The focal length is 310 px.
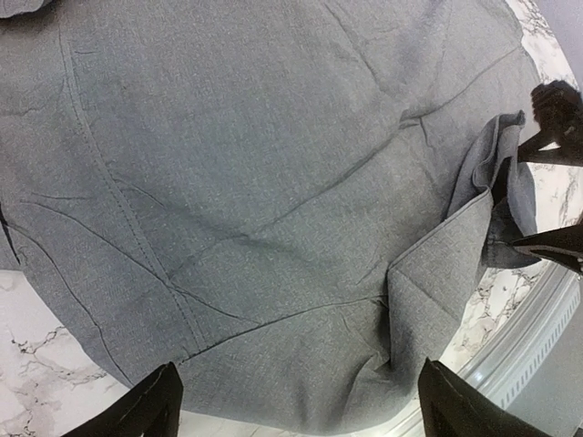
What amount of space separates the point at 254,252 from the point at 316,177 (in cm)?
6.4

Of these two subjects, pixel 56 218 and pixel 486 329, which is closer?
pixel 56 218

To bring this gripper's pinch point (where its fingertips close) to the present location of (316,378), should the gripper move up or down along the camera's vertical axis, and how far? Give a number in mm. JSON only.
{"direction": "down", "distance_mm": 55}

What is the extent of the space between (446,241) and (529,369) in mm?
288

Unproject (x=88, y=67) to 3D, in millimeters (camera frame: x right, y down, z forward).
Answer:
(-146, -110, 162)

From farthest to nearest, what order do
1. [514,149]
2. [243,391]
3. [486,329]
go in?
[486,329], [514,149], [243,391]

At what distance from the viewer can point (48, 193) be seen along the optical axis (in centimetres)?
14.6

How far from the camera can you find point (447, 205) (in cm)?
23.7

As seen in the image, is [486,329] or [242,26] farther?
[486,329]

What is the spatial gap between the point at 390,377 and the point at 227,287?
0.12 meters

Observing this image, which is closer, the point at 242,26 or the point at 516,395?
the point at 242,26

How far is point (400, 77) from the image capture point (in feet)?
0.75

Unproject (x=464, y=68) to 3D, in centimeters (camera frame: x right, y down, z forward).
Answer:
(17.2, -16.1, 25.7)

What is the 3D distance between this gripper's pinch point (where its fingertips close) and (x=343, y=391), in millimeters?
131

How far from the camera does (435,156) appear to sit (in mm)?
236

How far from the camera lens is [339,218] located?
205 mm

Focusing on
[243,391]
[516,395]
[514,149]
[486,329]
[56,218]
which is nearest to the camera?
[56,218]

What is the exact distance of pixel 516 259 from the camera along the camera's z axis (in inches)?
8.82

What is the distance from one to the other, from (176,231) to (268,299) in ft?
0.23

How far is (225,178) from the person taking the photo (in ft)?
0.60

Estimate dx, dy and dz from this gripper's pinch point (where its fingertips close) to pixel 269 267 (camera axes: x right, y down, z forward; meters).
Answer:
(-0.018, -0.027, 0.096)

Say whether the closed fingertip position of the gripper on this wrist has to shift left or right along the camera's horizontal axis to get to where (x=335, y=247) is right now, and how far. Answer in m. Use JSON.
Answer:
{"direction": "right", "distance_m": 0.025}

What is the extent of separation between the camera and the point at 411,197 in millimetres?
226

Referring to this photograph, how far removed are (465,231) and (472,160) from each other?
0.08m

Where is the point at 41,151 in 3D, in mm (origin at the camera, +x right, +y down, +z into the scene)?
(-163, -47, 145)

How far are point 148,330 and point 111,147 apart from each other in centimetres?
11.5

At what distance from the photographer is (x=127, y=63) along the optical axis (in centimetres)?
17.1
